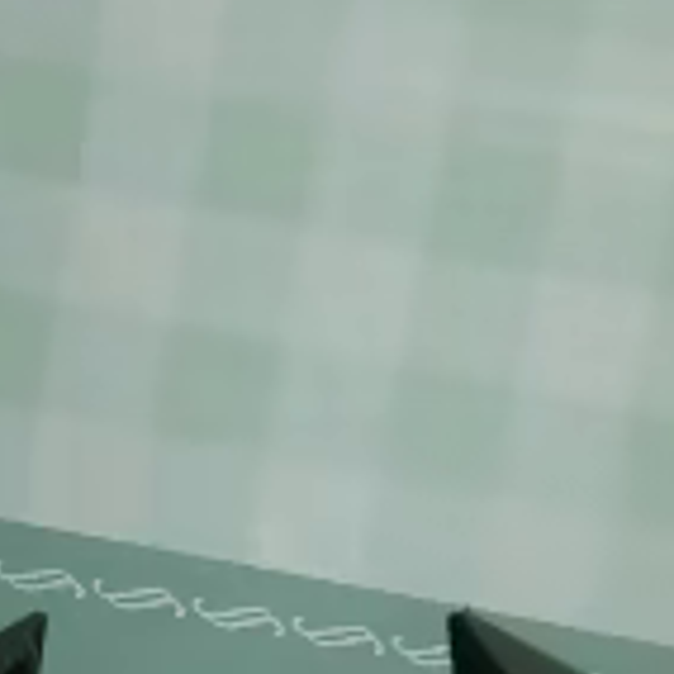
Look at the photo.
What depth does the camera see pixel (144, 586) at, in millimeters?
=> approx. 388mm
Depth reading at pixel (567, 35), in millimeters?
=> approx. 402mm
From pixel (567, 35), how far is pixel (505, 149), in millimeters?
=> approx. 44mm
